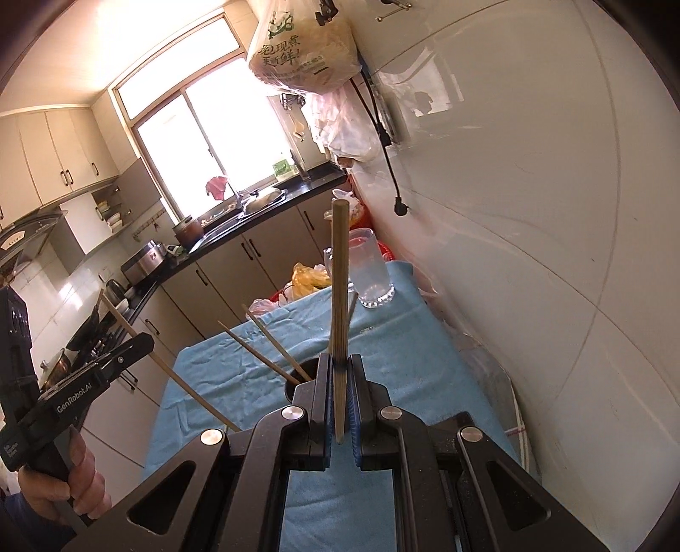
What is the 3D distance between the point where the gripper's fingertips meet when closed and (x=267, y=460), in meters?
0.074

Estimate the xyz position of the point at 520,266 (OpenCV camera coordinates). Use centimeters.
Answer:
(26.0, -3.7, 29.7)

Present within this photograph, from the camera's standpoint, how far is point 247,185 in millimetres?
1875

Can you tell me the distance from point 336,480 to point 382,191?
85.4 centimetres

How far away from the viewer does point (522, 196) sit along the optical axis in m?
0.233

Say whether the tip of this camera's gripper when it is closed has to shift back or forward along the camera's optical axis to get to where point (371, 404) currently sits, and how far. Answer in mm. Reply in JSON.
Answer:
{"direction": "back", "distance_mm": 44}

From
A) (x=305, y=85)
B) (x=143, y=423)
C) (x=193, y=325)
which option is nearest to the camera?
(x=305, y=85)

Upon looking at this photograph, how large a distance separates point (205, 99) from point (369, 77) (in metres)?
1.827

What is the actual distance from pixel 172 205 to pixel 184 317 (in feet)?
3.221

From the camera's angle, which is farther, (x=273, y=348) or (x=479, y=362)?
(x=273, y=348)

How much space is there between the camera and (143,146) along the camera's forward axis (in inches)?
58.62

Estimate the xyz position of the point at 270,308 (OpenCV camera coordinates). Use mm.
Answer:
(-264, 60, 1058)

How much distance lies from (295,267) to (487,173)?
0.769 m

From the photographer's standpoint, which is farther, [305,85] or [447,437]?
[305,85]

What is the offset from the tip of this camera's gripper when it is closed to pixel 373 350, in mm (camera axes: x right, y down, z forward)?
(68, 67, 330)

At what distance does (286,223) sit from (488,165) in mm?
1333

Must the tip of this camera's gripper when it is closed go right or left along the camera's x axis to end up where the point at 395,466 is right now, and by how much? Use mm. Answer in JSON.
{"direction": "right", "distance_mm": 18}

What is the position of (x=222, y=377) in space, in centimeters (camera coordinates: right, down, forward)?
(-26.4, 19.8, 55.4)

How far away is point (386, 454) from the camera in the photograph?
0.216 feet

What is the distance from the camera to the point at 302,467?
0.068 m

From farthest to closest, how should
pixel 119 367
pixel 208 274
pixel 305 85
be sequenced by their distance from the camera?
pixel 208 274 > pixel 305 85 > pixel 119 367

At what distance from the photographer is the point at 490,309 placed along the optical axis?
444 millimetres

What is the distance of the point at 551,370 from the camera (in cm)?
27.9

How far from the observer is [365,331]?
19.82 inches

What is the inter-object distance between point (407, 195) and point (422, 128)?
0.270m

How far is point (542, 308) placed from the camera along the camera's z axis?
27.2cm

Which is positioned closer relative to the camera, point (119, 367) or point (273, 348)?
point (119, 367)
